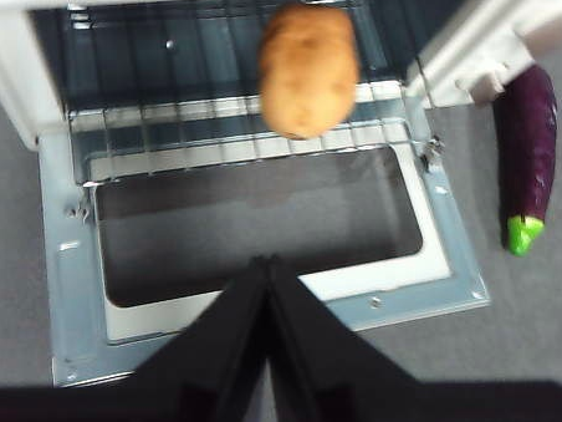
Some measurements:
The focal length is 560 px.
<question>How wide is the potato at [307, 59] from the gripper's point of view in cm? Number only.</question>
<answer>5.9</answer>
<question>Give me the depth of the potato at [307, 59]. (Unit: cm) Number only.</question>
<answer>33.0</answer>
